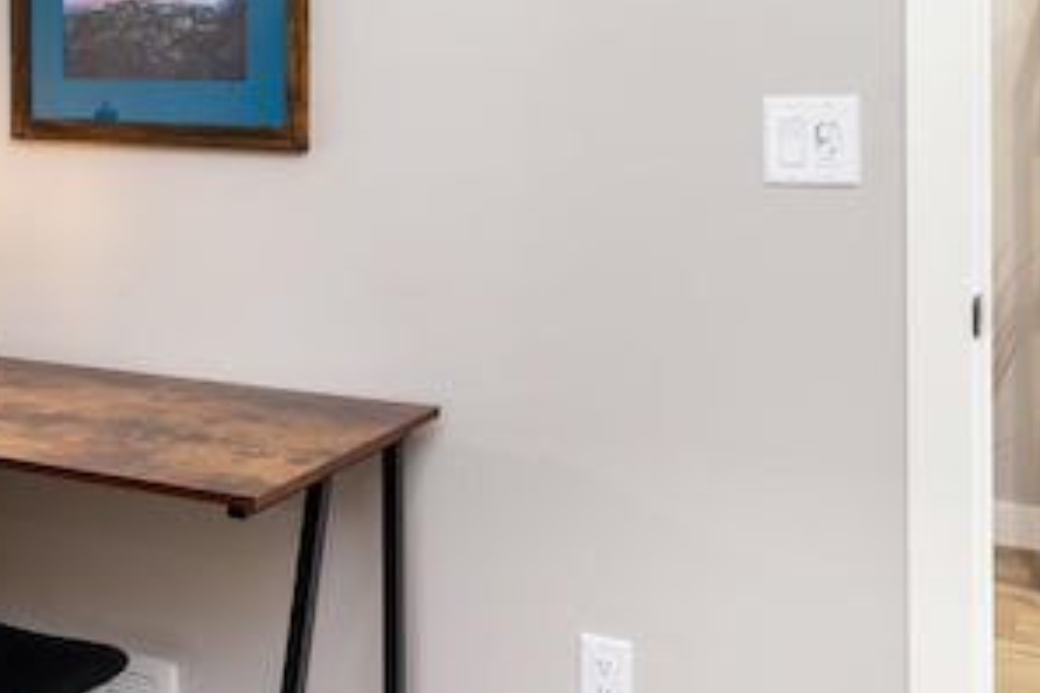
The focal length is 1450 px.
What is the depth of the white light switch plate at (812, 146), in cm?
203.1
